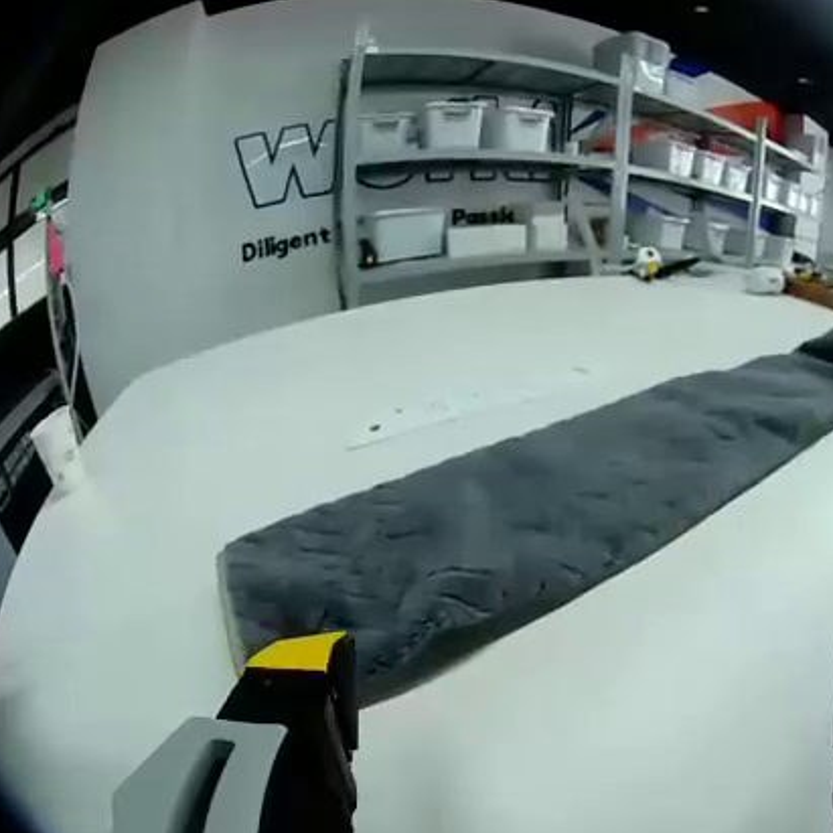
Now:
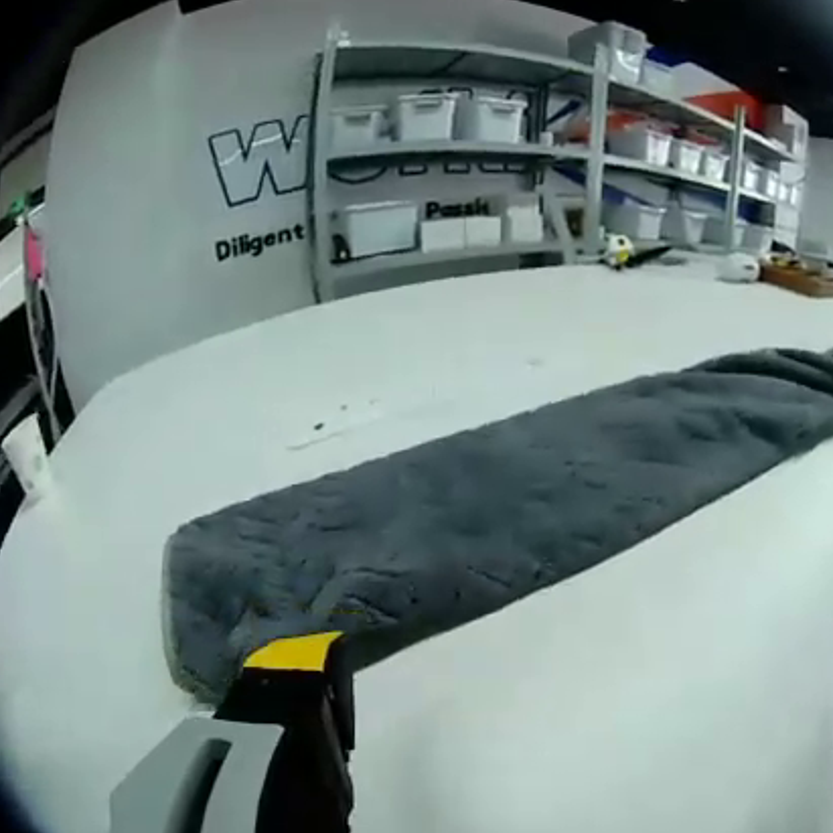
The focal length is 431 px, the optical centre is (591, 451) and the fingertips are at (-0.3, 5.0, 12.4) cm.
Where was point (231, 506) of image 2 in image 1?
[284, 520]
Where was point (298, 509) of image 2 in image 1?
[359, 519]
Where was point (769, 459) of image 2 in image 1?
[787, 457]
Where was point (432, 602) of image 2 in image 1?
[519, 596]
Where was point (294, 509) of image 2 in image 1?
[355, 519]
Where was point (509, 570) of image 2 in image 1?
[584, 561]
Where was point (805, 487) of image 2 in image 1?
[820, 486]
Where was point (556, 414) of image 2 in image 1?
[602, 420]
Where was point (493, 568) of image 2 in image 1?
[565, 563]
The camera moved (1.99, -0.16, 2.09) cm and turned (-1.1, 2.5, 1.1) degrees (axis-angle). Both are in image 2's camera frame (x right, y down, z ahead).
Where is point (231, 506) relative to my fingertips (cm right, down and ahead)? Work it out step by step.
Match in image 1: (284, 520)
Lens distortion: too large to triangulate
Depth by eye ≈ 18.3 cm
Right of the camera ≈ -20.9 cm
Down from the camera ≈ 3.2 cm
From the fingertips = (right, down, depth) - fingertips = (-20.9, 3.2, 18.3) - (-0.3, 5.0, 12.4) = (-20.6, -1.8, 5.9) cm
Between the fingers? no
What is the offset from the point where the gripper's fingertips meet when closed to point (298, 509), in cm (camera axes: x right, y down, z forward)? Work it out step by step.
Match in image 1: (359, 519)
Lens distortion: too large to triangulate
Depth by eye ≈ 19.3 cm
Right of the camera ≈ -15.9 cm
Down from the camera ≈ 3.2 cm
From the fingertips = (right, down, depth) - fingertips = (-15.9, 3.2, 19.3) - (-0.3, 5.0, 12.4) = (-15.6, -1.8, 6.9) cm
Between the fingers? no
